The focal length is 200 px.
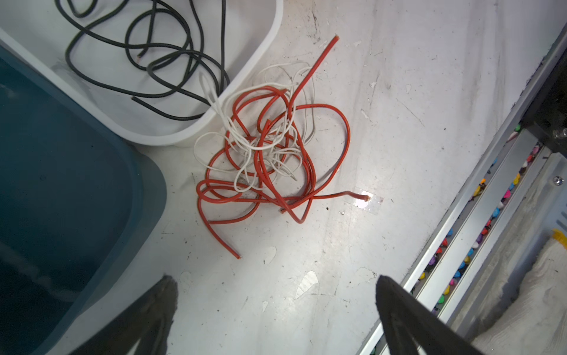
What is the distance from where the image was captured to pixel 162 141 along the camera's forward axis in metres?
0.14

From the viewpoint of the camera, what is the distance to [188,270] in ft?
0.64

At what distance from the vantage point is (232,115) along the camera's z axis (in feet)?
0.66

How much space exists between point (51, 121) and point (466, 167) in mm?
429

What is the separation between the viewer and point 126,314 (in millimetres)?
67

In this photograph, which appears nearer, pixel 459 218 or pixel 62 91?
pixel 62 91

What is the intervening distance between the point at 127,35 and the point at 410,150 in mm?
313

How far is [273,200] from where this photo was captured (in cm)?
19.8

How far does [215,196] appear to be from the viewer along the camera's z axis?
20.1cm

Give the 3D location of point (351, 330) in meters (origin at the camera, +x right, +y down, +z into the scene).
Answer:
(0.073, 0.146, 0.200)

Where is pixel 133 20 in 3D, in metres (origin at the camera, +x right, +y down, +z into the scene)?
(-0.148, -0.147, 0.203)

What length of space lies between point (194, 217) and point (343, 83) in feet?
0.67

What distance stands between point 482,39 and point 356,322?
0.33 meters

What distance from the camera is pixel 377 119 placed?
217mm

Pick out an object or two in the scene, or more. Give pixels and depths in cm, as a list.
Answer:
- white tub [255, 61]: 14.4 cm
- table [383, 77]: 22.1 cm

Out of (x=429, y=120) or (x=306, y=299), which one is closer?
(x=306, y=299)

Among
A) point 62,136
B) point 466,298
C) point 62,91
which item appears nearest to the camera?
point 62,91

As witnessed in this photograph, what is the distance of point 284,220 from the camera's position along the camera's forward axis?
203 millimetres
